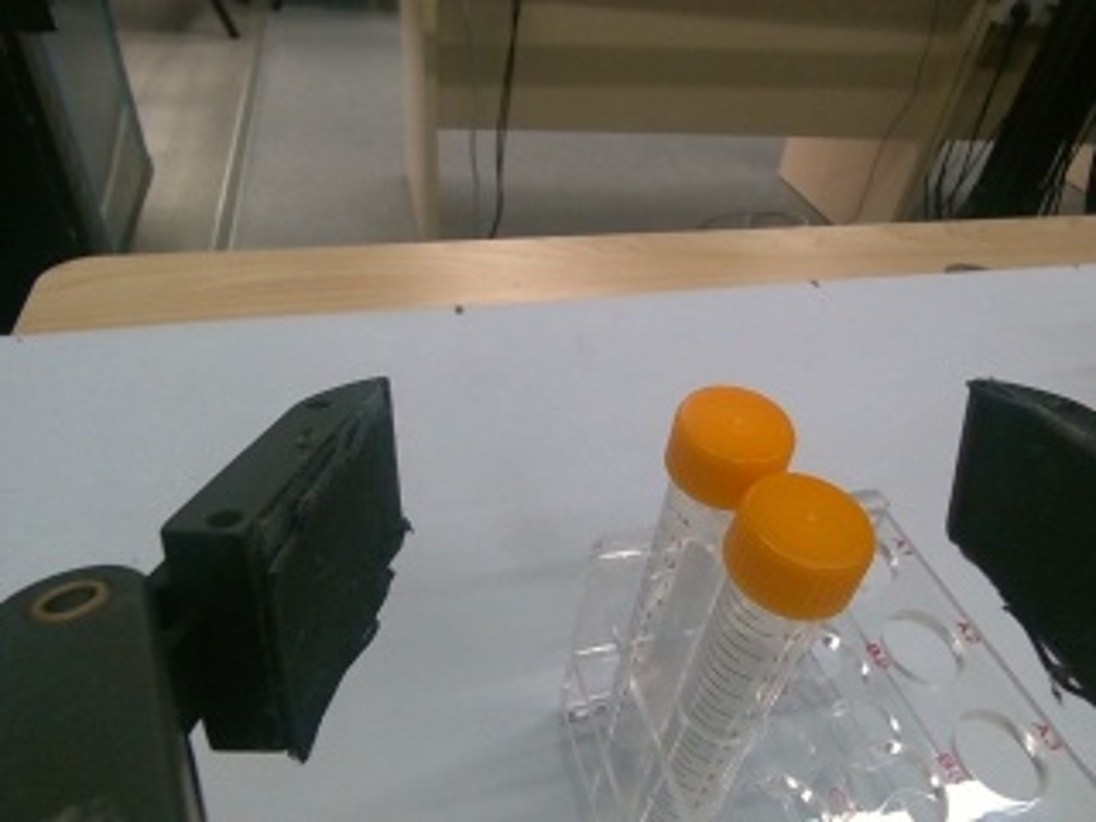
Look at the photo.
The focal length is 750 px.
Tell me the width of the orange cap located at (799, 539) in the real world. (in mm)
20 millimetres
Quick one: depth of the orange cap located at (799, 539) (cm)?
10.7 centimetres
